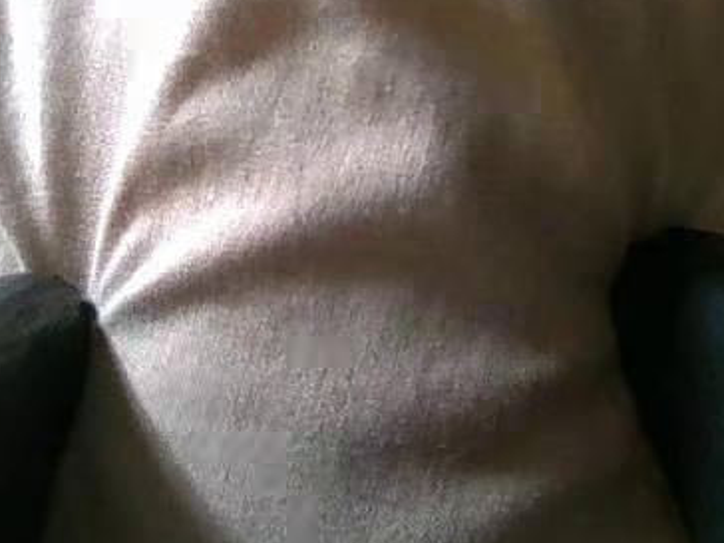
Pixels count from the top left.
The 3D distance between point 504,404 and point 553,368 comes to 7 millimeters.
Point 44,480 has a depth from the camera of 85 millimeters.
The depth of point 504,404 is 80 millimeters.
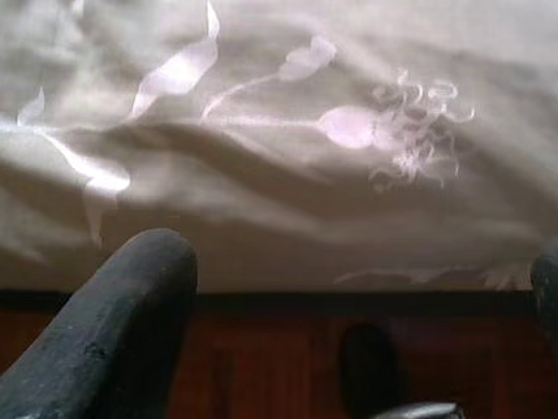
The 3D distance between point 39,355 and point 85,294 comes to 13 millimeters.
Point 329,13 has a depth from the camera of 252 millimeters.
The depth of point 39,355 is 65 millimeters.
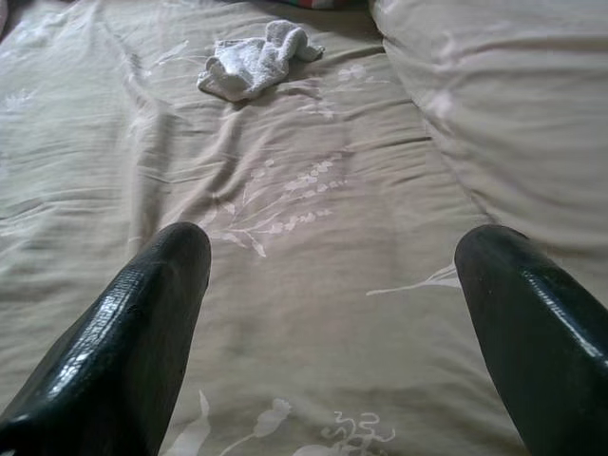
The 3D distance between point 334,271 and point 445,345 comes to 111 millimeters.
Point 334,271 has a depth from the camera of 351 millimeters.
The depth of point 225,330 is 315 millimeters.
